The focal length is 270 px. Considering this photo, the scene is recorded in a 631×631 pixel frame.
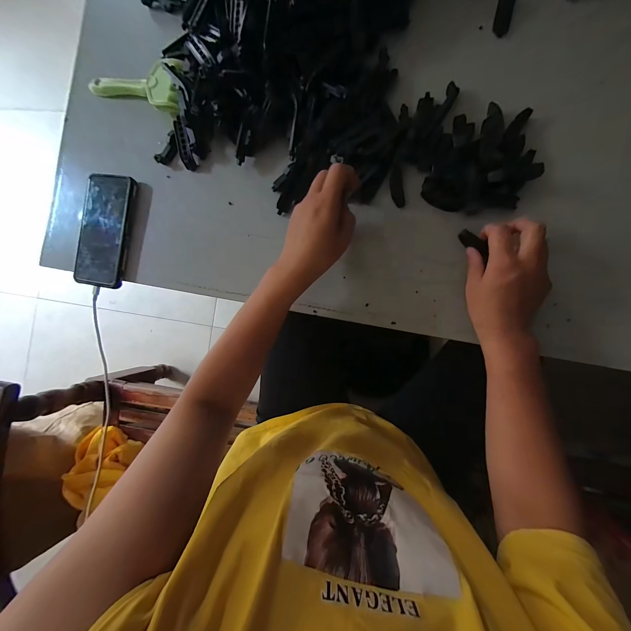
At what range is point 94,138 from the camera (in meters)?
0.429

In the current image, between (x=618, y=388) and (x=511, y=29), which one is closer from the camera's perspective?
(x=511, y=29)

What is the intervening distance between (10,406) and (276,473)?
23.03 inches

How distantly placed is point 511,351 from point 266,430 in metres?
0.383

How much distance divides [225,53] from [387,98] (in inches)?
8.46

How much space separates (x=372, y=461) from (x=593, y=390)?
82.6 centimetres

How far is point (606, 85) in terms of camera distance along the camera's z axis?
1.033ft

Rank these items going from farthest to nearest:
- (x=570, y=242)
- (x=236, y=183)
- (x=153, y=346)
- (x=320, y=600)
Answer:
(x=153, y=346)
(x=236, y=183)
(x=570, y=242)
(x=320, y=600)

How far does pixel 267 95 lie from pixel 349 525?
48.4 centimetres

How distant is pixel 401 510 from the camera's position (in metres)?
0.231

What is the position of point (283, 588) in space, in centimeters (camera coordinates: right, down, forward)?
(-2.0, 17.4, 17.0)

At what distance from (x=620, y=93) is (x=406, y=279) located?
0.327 metres

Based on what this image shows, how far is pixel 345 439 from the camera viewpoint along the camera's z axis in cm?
34.4

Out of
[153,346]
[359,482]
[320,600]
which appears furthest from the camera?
[153,346]

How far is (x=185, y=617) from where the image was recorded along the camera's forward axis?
147 millimetres

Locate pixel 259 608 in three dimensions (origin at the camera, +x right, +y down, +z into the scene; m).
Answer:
(-0.033, 0.172, 0.156)

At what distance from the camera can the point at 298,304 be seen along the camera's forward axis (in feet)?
1.201

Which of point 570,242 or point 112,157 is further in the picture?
point 112,157

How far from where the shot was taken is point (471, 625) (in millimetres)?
167

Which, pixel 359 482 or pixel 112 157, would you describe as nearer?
pixel 359 482

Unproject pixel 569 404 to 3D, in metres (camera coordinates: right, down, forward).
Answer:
(0.738, 0.259, 0.773)

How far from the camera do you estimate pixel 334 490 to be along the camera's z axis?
23.8 centimetres

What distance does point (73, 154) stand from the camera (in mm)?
429
